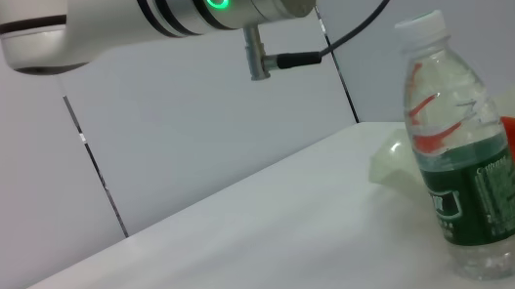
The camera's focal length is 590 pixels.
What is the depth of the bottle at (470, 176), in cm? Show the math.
Real size: about 17.6 cm
Edges: (418, 17), (504, 276)
Apparent size = sqrt((504 - 418)^2 + (276 - 17)^2) = 273 px
Distance = focal length * real size / apparent size = 590 * 17.6 / 273 = 38.0 cm
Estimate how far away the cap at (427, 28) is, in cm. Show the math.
Real size: about 2.8 cm
Edges: (400, 38), (444, 23)
Apparent size = sqrt((444 - 400)^2 + (38 - 23)^2) = 46 px
Distance = focal length * real size / apparent size = 590 * 2.8 / 46 = 35.9 cm
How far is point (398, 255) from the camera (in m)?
0.47
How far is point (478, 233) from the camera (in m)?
0.38
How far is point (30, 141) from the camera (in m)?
0.80
